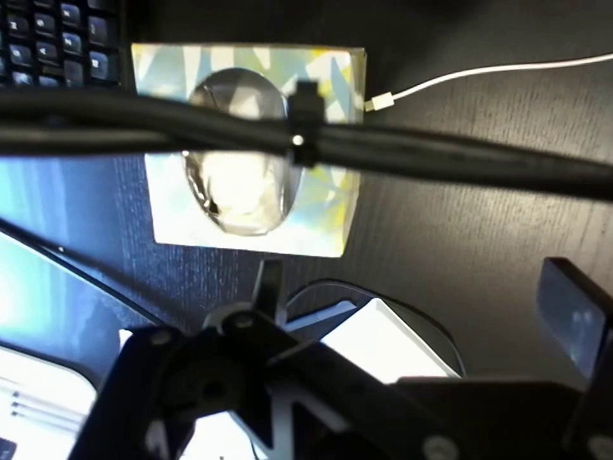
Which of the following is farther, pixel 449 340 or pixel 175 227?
pixel 449 340

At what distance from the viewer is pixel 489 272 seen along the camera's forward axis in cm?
39.3

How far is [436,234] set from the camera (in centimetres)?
38.9

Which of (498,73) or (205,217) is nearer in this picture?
(205,217)

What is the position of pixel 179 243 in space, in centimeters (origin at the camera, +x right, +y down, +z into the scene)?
(-7.4, 0.8, 28.0)

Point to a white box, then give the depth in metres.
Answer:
(382, 338), 0.414 metres

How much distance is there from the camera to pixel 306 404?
87 millimetres

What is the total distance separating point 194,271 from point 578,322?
0.363m

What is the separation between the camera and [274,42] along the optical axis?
0.354 metres

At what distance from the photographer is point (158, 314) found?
47.2 cm

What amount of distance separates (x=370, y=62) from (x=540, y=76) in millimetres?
123

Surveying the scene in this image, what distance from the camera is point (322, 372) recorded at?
8.9 cm

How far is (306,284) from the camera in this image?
0.427 m

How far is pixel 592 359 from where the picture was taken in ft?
0.414

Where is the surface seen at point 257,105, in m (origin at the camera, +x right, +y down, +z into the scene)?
(-0.025, -0.065, 0.247)

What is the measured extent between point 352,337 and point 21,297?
0.343 m

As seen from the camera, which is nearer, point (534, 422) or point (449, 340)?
point (534, 422)

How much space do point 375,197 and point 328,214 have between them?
142 millimetres
